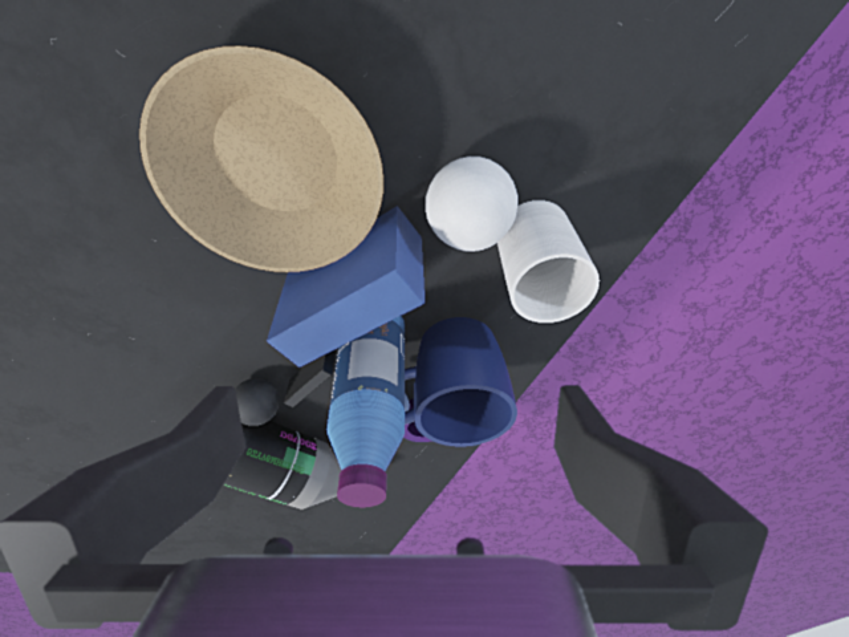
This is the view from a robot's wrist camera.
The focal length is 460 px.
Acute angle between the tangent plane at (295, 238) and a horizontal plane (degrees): 45
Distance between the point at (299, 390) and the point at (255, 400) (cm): 4
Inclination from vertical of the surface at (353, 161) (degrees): 45
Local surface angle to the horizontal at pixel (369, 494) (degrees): 0
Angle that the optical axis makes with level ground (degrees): 48
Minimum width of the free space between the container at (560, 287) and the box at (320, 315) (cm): 5
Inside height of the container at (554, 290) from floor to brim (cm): 6
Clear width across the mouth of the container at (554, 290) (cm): 5
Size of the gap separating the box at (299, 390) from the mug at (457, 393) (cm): 4
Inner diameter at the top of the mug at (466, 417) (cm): 7
